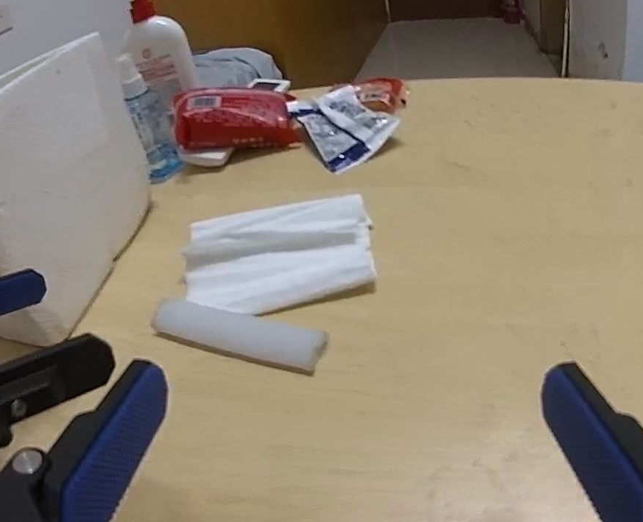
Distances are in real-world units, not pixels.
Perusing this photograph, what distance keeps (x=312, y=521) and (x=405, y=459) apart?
0.047 meters

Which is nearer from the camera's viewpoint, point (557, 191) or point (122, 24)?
point (557, 191)

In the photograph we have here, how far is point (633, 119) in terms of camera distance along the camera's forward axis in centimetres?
33.5

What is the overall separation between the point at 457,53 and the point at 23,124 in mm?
3013

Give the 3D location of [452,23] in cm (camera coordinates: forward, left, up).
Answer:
(332.9, -109.0, 201.1)

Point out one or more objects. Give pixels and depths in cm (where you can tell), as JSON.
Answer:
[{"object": "box", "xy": [14, 205], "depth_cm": 22.8}, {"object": "tube", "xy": [240, 343], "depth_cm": 23.4}, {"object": "red pack", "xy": [235, 117], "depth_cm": 38.6}, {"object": "small spray bottle", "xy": [139, 117]}, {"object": "whole pump bottle", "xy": [157, 58], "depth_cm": 41.2}]

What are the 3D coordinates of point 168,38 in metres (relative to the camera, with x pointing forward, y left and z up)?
(0.402, 0.160, 0.223)

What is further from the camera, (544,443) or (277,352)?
(277,352)

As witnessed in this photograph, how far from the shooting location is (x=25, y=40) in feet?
3.552

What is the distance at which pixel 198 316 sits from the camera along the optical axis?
25.0 cm

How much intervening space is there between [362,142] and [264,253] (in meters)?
0.141

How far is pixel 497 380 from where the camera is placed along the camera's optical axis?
19.3cm

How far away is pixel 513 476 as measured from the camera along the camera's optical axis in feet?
0.514

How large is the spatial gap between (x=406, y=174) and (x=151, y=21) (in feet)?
1.003

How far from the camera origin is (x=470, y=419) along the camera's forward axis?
0.182 m

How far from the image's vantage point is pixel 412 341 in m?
0.222

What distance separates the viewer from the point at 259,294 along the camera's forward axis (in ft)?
0.847

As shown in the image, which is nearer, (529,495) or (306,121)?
(529,495)
